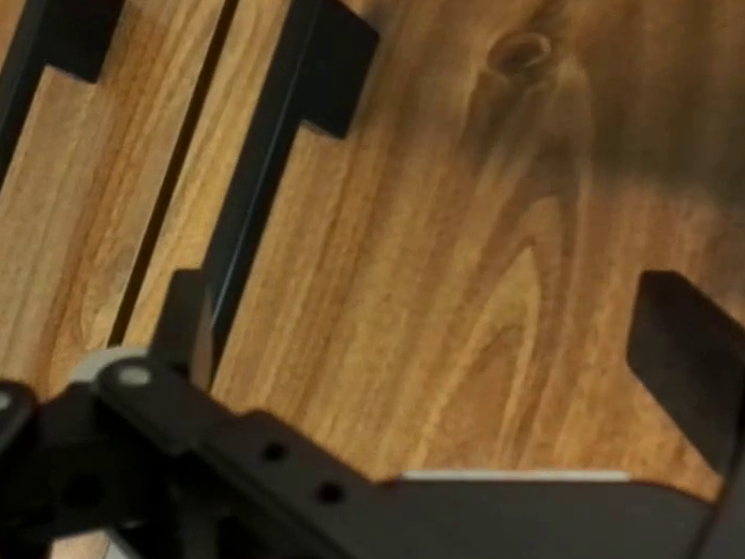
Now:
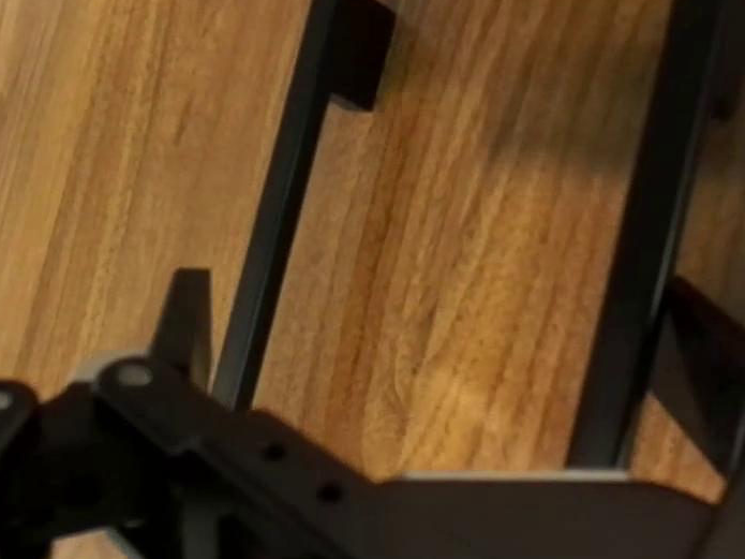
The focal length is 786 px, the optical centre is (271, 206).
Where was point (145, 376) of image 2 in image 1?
on the gripper
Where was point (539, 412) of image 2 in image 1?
hidden
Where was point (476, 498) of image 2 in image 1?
on the gripper
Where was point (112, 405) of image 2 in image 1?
on the gripper
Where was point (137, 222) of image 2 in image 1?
out of view
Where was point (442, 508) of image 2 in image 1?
on the gripper
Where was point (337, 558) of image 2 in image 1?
on the gripper
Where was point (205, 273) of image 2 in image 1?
on the gripper
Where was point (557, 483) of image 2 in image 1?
on the gripper
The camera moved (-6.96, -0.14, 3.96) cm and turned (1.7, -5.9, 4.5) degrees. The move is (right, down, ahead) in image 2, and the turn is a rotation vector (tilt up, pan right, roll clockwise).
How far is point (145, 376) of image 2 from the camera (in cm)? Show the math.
Match in image 1: it moves with the camera, so can't triangulate
Estimated depth ≈ 11.5 cm
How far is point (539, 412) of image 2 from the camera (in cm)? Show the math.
Match in image 1: hidden, so can't triangulate
Estimated depth ≈ 20.5 cm
